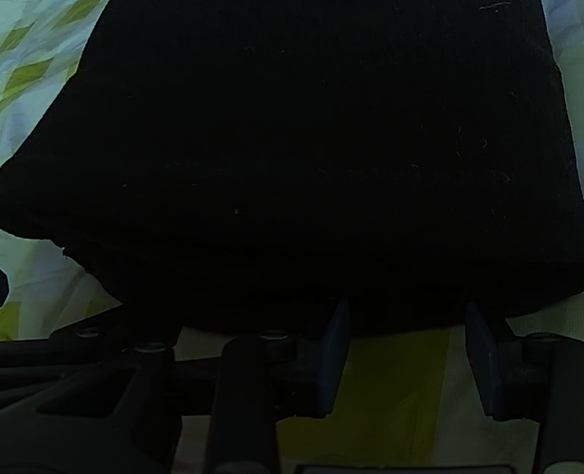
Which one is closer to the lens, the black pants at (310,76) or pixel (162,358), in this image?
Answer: pixel (162,358)
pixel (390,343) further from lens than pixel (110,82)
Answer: no
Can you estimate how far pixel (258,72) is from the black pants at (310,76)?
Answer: 0.8 inches
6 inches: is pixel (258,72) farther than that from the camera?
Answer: yes
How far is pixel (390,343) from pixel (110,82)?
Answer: 6.0 inches
